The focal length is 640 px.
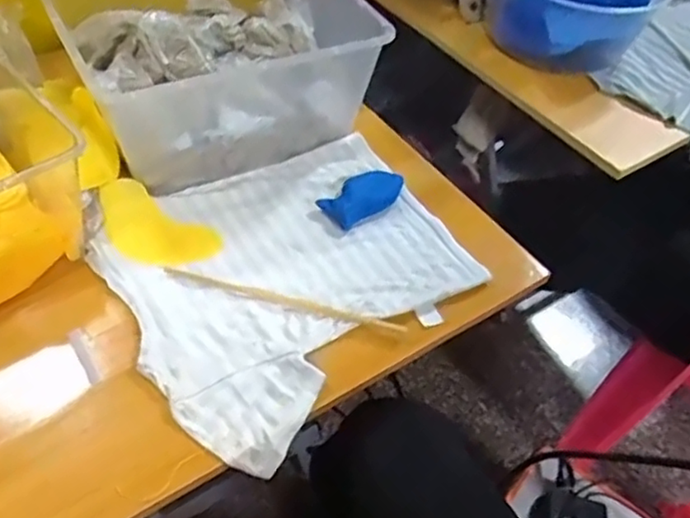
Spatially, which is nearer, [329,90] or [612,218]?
[329,90]

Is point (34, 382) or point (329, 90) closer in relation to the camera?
point (34, 382)

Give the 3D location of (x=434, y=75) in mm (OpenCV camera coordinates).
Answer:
(143, -292, 1017)

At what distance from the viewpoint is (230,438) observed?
0.49m

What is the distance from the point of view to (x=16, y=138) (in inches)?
25.13

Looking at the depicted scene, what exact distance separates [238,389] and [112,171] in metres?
0.26

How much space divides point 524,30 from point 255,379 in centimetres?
55.7

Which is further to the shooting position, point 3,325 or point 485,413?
point 485,413

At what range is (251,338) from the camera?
1.798 feet

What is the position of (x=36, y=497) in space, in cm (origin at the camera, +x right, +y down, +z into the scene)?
(-22.4, 17.3, 45.7)

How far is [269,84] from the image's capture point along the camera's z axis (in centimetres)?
65.3

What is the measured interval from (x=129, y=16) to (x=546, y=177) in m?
0.75

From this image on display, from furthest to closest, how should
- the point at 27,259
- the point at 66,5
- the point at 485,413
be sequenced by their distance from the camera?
the point at 485,413
the point at 66,5
the point at 27,259

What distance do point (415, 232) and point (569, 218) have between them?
62.4cm

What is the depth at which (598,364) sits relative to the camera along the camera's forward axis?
1.18m

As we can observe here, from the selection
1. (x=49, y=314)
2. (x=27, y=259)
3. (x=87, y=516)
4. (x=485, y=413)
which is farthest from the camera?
(x=485, y=413)

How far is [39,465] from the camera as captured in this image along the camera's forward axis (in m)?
0.47

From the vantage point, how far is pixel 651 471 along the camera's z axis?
102.8cm

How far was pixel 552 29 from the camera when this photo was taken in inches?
30.23

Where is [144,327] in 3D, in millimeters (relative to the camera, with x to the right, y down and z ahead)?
(-173, 59, 545)

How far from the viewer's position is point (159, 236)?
0.63m

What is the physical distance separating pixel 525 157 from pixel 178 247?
28.27 inches

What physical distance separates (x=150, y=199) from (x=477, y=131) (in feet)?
1.89
